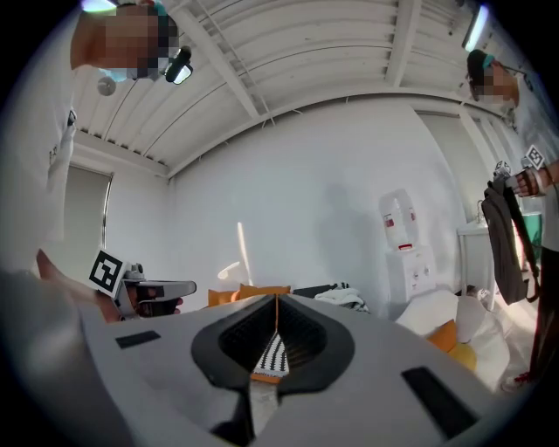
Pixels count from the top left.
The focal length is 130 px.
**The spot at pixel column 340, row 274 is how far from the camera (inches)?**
Approx. 44.0 inches

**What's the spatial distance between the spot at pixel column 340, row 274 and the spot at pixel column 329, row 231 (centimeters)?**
Approx. 40.9 centimeters

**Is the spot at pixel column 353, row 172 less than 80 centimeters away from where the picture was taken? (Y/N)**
N

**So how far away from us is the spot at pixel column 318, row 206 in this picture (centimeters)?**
Approx. 123.0 centimeters

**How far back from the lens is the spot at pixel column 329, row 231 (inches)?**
Approx. 46.4 inches

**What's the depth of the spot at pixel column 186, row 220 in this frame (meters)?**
Approx. 1.821 meters

